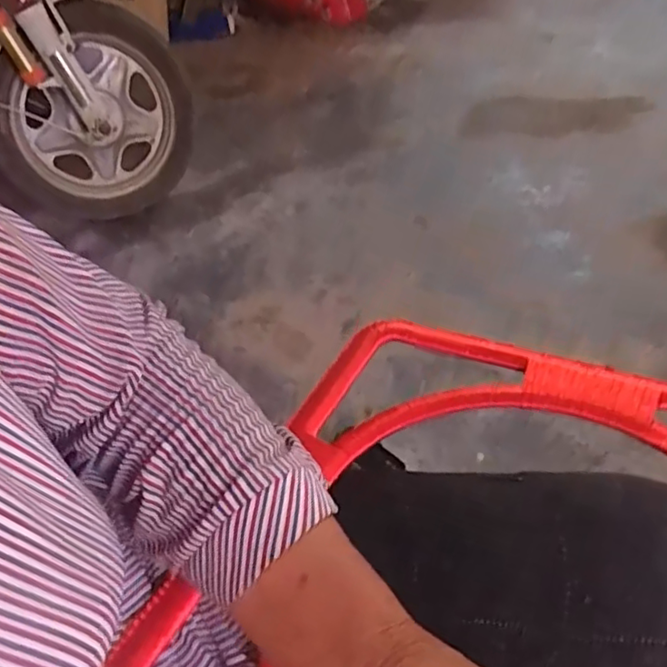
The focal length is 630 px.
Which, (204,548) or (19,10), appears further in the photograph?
(19,10)

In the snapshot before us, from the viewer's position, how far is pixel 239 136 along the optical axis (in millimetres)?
1524

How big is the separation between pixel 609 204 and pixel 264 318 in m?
0.650

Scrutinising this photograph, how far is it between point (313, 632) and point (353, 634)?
0.69 inches

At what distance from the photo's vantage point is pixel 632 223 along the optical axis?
112.2cm

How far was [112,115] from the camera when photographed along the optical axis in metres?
1.233

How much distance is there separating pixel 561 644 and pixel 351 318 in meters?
0.821

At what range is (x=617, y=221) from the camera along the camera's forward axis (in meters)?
1.131

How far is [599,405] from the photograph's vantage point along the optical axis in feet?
1.281

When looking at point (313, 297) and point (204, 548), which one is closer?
point (204, 548)

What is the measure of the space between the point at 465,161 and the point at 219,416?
1.128 metres

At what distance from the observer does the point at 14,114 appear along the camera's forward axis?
119.5cm

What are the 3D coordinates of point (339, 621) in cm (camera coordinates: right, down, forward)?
(0.2, 12.1, 26.2)

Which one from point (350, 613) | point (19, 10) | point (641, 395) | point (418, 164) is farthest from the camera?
point (418, 164)

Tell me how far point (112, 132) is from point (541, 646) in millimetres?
1181

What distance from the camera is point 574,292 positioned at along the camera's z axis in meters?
1.137

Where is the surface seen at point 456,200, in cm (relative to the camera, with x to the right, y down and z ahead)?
(25.9, -28.0, 133.9)

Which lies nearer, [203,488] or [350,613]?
[350,613]

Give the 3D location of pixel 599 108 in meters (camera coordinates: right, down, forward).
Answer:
(0.608, -0.514, 1.467)

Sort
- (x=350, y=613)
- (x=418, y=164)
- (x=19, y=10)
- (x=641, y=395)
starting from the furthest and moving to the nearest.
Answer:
(x=418, y=164) → (x=19, y=10) → (x=641, y=395) → (x=350, y=613)

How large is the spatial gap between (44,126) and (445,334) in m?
1.129

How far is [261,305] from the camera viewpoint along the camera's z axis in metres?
1.097

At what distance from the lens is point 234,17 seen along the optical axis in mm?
2134
